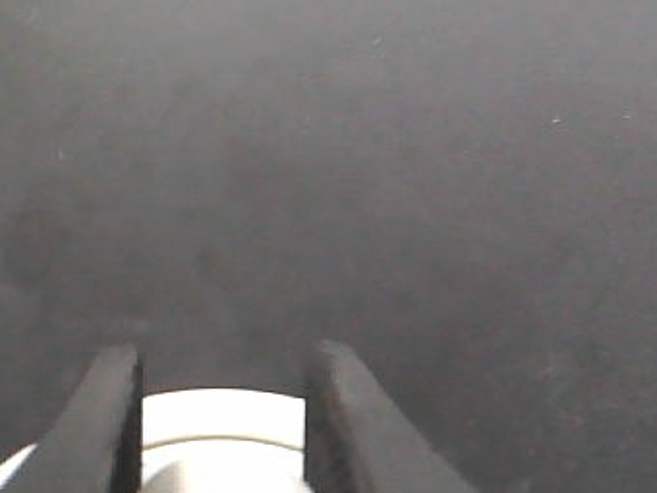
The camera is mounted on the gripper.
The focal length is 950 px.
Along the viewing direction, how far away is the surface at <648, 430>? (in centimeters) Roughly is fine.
Around 36 centimetres
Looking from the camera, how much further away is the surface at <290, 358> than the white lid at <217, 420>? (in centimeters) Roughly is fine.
Around 16 centimetres
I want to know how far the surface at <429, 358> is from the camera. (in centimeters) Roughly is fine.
Around 38 centimetres
